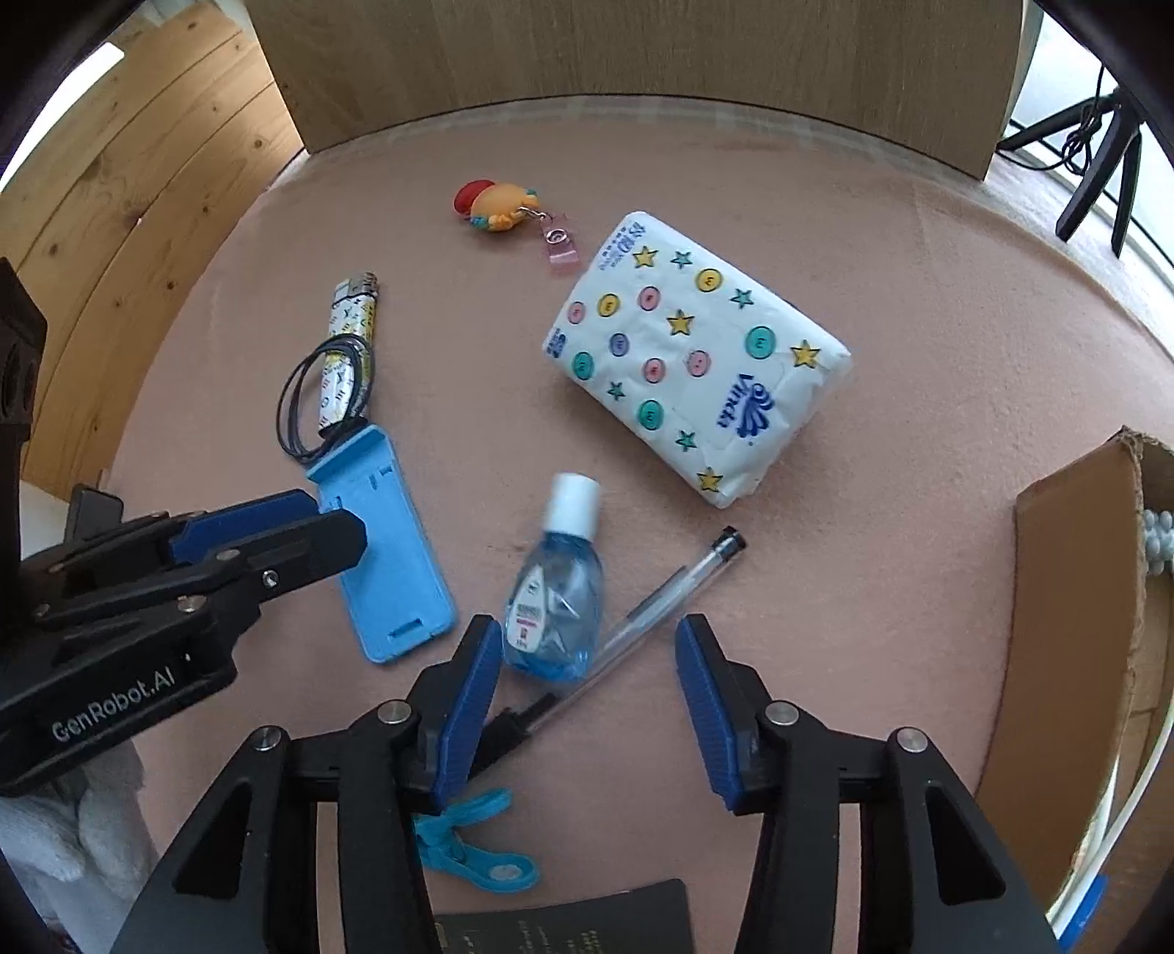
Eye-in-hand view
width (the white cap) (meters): 0.014
